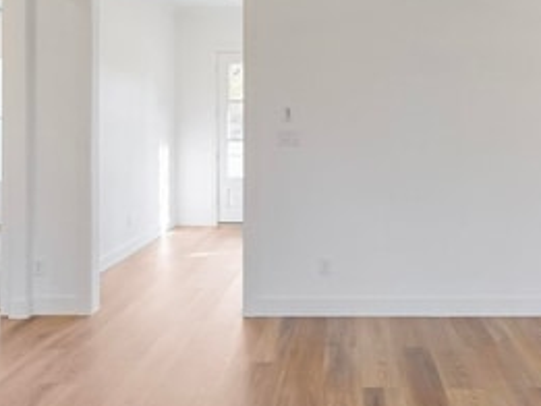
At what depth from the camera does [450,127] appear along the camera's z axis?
4.42 m

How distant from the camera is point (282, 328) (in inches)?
170

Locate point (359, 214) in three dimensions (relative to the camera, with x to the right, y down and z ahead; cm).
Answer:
(61, 6, 449)

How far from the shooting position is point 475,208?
449 cm

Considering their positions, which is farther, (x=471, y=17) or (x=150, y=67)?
(x=150, y=67)

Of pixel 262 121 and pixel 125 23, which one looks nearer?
pixel 262 121

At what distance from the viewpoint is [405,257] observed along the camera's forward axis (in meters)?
4.53

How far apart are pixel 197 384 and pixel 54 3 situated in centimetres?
271

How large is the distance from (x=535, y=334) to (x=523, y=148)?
122cm

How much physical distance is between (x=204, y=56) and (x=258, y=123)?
4.04 meters

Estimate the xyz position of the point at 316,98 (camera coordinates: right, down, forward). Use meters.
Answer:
(0.31, -0.74, 4.38)

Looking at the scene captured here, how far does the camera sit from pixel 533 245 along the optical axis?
4527 millimetres

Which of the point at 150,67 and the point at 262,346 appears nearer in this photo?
the point at 262,346

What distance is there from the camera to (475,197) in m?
4.48

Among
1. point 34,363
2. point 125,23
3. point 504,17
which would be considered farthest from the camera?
point 125,23

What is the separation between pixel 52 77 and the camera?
14.2 feet

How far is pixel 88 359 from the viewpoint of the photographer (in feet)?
12.2

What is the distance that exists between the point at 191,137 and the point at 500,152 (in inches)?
183

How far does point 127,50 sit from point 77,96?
2.10m

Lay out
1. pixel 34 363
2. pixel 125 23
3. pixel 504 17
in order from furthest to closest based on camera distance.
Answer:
pixel 125 23 → pixel 504 17 → pixel 34 363

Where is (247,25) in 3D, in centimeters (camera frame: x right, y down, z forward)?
(-16, -125, 432)

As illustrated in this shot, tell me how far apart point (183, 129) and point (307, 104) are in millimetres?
4101

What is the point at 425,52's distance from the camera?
14.3 ft
